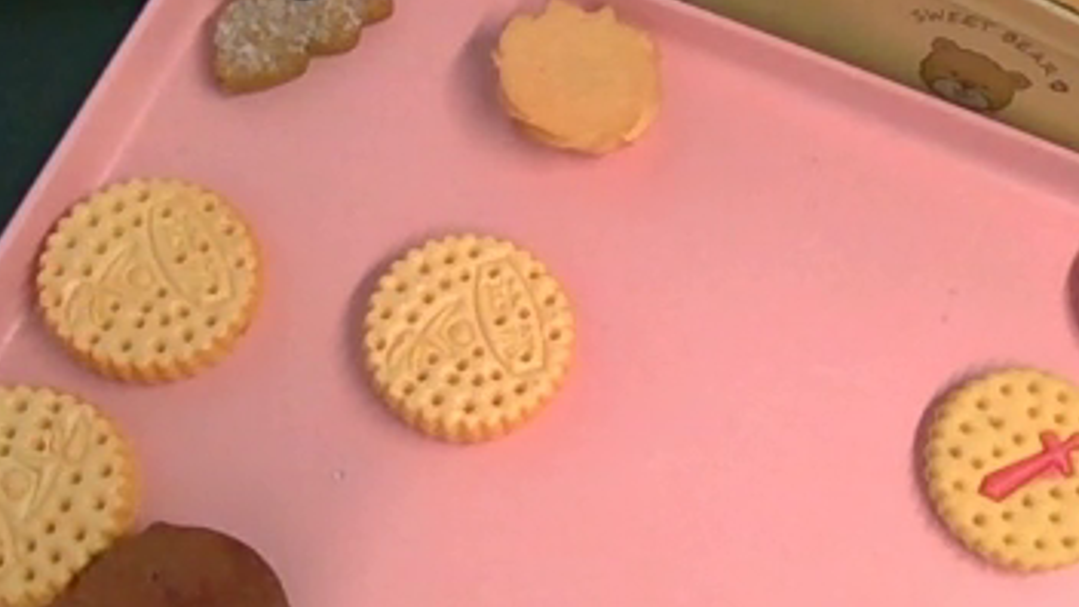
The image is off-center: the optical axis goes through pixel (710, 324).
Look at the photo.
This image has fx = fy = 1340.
Taking the camera as the origin, where is the orange cookie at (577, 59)? Express it as x, y, z in mm along x right, y down, z forward.
Answer: (-32, -63, 321)
